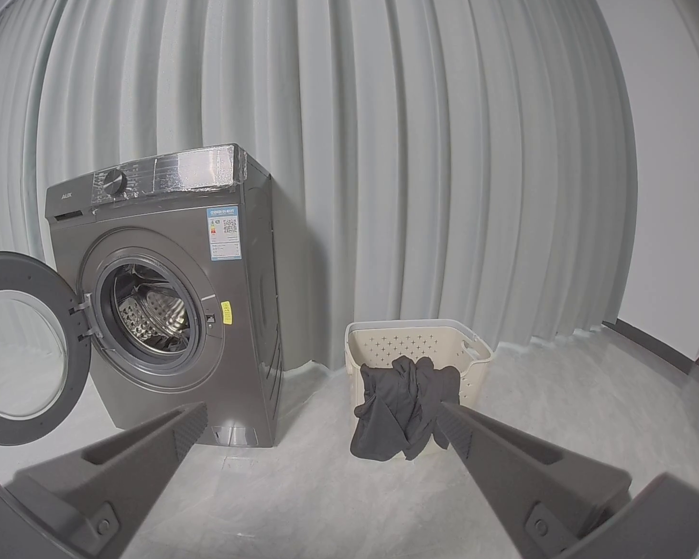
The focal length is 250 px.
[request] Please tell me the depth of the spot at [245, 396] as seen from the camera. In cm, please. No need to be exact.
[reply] 58 cm.
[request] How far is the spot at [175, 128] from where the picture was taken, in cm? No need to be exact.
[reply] 73 cm.
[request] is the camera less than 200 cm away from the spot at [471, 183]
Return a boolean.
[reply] True
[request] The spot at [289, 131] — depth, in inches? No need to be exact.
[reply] 32 in.
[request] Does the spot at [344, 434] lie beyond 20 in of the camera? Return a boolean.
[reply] True
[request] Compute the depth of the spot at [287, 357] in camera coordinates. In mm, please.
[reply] 1021 mm.
